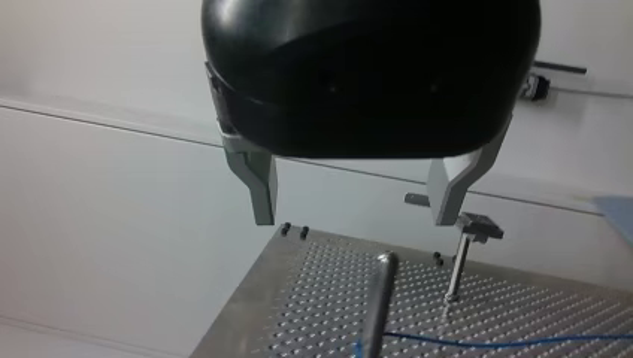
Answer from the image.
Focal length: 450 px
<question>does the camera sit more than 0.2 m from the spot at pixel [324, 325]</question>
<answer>Yes.</answer>
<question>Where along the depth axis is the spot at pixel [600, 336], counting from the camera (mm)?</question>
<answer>531 mm.</answer>
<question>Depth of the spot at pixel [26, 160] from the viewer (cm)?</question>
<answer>127.3 cm.</answer>
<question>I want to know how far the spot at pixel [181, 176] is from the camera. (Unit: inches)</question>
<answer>48.2 in.</answer>
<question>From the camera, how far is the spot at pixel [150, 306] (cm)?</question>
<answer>134.1 cm.</answer>
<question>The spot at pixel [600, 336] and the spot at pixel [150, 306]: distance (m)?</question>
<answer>1.173 m.</answer>
